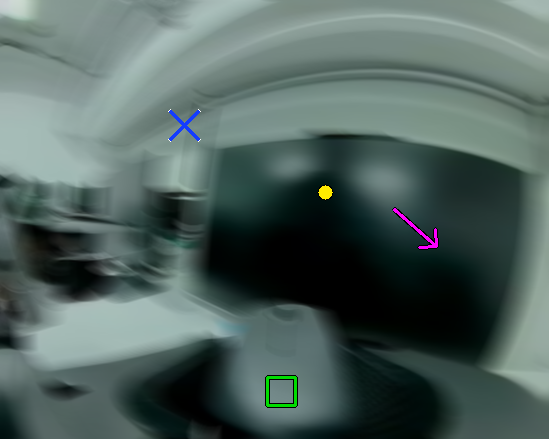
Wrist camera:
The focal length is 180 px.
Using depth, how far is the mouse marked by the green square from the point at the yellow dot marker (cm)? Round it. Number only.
23
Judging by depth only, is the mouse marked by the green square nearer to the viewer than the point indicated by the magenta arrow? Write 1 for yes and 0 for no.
1
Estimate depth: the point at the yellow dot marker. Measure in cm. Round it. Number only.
24
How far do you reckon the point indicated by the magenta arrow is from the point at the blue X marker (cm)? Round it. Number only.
145
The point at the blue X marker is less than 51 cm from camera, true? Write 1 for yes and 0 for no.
0
